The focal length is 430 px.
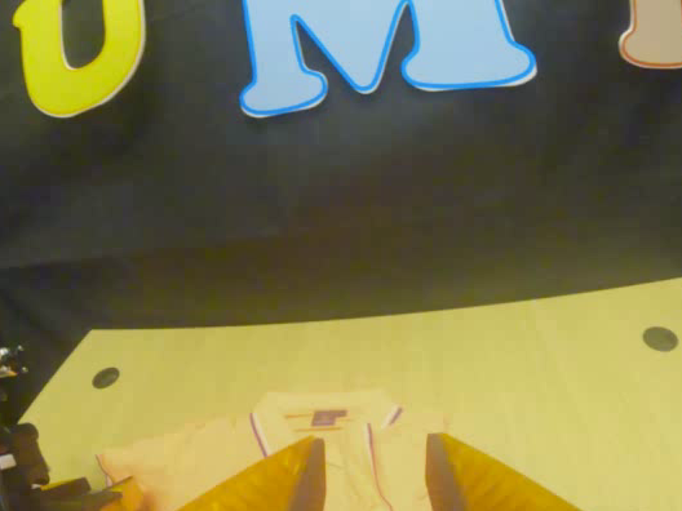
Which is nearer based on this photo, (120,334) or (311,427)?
(311,427)

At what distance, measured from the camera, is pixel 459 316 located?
619 millimetres

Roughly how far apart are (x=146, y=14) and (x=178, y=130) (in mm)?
219

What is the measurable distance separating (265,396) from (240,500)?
0.430 meters

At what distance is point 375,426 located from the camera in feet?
1.432

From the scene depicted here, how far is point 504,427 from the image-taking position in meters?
0.398

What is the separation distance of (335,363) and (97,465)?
37.7 centimetres

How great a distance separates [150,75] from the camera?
51.0cm

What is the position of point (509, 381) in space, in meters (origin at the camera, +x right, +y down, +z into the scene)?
(0.210, 0.179, 0.467)

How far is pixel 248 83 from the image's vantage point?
0.500m

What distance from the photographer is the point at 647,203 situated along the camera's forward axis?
0.499 metres

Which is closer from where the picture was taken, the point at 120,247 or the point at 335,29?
the point at 335,29

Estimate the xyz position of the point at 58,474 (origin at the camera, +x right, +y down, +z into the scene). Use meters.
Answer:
(-0.389, 0.324, 0.385)

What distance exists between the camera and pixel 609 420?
0.357 m

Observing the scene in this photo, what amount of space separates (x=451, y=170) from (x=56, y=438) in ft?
2.368

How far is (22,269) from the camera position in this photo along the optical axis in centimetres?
73.6

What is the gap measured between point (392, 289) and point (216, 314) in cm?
31.0

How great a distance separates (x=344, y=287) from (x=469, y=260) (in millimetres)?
197

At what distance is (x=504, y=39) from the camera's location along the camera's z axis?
16.33 inches

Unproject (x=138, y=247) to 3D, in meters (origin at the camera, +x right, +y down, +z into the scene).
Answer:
(-0.346, -0.018, 0.651)
